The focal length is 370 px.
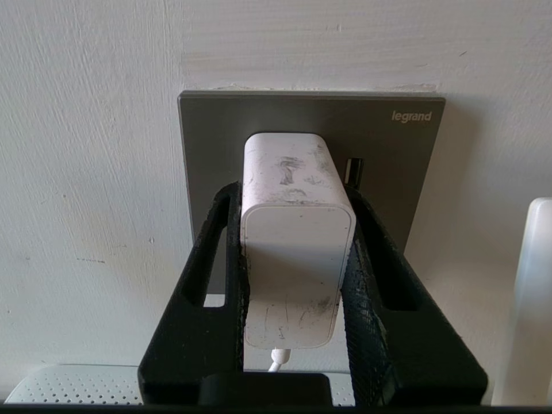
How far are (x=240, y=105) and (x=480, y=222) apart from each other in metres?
0.11

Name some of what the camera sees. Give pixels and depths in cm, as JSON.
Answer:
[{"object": "dark grey square socket plate", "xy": [310, 114], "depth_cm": 12.9}, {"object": "adapter", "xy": [294, 230], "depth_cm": 9.7}]

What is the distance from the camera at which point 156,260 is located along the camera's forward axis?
0.17m

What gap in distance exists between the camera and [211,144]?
0.437 feet

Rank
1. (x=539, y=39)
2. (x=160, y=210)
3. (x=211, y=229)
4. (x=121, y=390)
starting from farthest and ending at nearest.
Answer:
(x=121, y=390)
(x=160, y=210)
(x=539, y=39)
(x=211, y=229)

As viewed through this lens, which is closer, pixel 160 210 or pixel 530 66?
pixel 530 66

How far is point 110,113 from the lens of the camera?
135 mm

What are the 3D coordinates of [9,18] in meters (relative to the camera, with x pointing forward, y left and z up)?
(0.116, 0.086, 0.060)

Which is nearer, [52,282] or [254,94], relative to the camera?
[254,94]

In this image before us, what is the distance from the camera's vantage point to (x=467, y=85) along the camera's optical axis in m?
0.13

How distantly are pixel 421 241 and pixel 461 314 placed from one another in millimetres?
53

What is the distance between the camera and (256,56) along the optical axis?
0.410 feet

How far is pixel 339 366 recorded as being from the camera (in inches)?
7.95

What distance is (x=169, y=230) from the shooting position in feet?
0.53

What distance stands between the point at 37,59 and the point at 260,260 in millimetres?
103

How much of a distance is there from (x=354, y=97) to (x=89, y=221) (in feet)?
0.39

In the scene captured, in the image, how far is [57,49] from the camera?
0.400 feet

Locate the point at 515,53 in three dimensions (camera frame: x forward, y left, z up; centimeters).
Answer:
(12.9, -7.8, 5.0)
